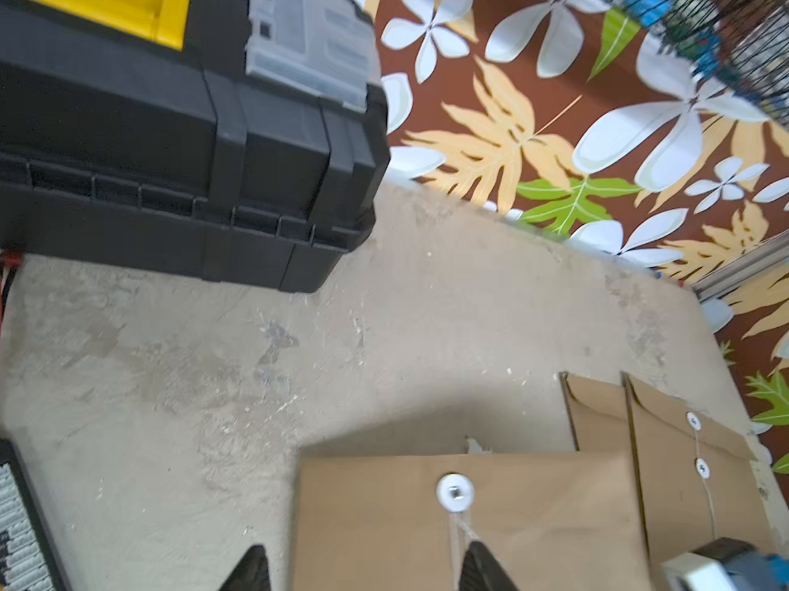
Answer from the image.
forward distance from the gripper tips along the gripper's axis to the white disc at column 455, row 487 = 0.132 metres
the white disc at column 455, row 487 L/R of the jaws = right
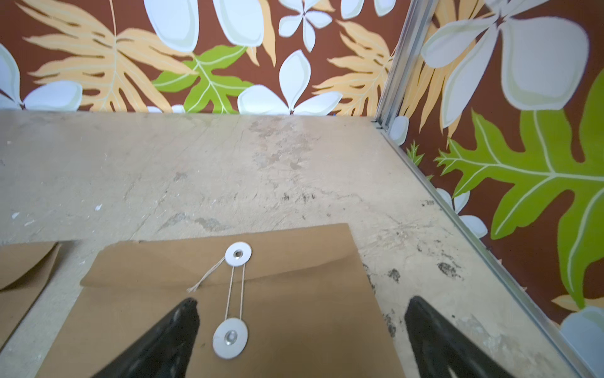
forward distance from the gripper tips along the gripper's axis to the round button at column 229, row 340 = 0.030 metres
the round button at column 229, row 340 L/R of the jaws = left
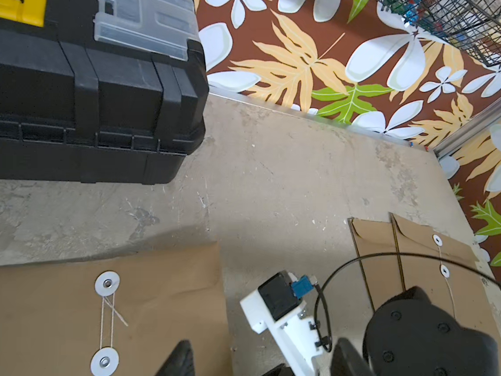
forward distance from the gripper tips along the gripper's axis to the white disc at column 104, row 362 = 0.126 metres
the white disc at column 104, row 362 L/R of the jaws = left
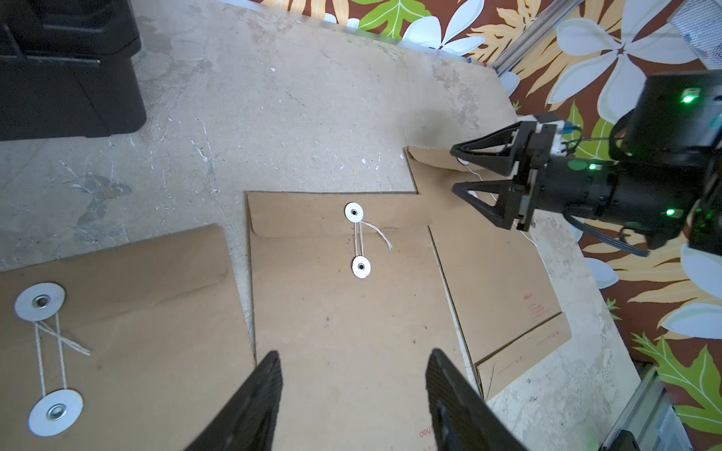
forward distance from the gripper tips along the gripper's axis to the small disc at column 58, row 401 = 0.037 metres
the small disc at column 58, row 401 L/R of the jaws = left
